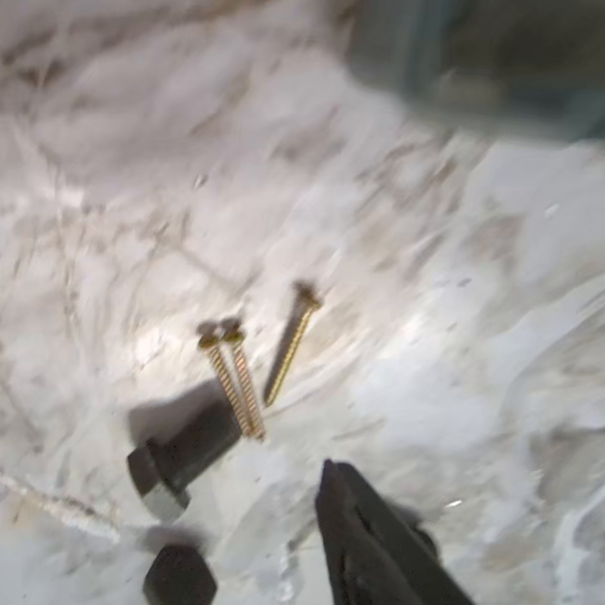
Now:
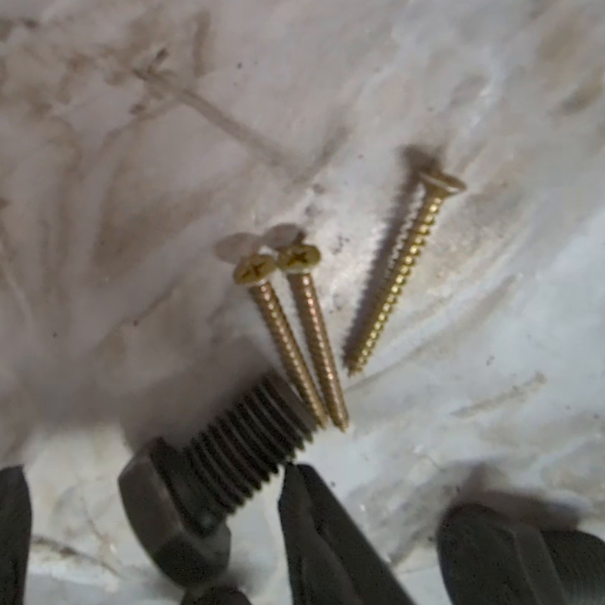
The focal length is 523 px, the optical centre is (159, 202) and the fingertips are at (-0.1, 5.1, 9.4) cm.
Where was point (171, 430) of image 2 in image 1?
[158, 434]
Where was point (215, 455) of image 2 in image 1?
[186, 452]
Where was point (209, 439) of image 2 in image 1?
[182, 442]
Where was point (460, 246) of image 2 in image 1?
[327, 337]
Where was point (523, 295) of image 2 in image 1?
[366, 368]
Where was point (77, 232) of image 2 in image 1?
[114, 314]
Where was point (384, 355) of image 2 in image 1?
[286, 397]
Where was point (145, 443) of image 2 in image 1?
[143, 441]
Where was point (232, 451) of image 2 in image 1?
[195, 451]
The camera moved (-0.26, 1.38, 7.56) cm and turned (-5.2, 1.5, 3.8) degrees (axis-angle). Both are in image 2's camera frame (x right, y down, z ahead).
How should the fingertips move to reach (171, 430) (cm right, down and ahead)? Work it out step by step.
Same point in image 1: (158, 434)
Lens distortion: small, but non-square pixels can throw off triangulation
Estimated depth ~ 10.3 cm
Right of the camera ~ 0.2 cm
Down from the camera ~ 4.2 cm
From the fingertips = (right, down, depth) - fingertips = (0.2, 4.2, 10.3) - (-0.1, 5.1, 9.4) = (0.3, -0.9, 0.9) cm
Between the fingers? maybe
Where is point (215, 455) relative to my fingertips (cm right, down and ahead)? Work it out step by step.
Same point in image 1: (186, 452)
Lens distortion: small, but non-square pixels can throw off triangulation
Estimated depth ~ 9.1 cm
Right of the camera ~ 1.0 cm
Down from the camera ~ 4.1 cm
From the fingertips = (right, down, depth) - fingertips = (1.0, 4.1, 9.1) - (-0.1, 5.1, 9.4) = (1.1, -1.0, -0.3) cm
Between the fingers? yes
